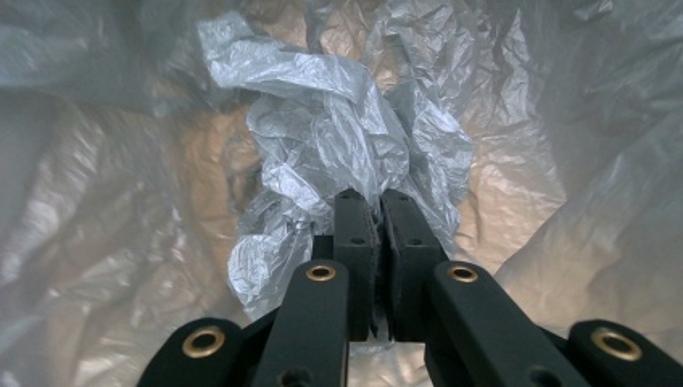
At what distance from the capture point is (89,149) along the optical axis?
0.662 ft

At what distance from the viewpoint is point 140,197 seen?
20.6 centimetres

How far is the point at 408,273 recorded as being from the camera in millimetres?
77
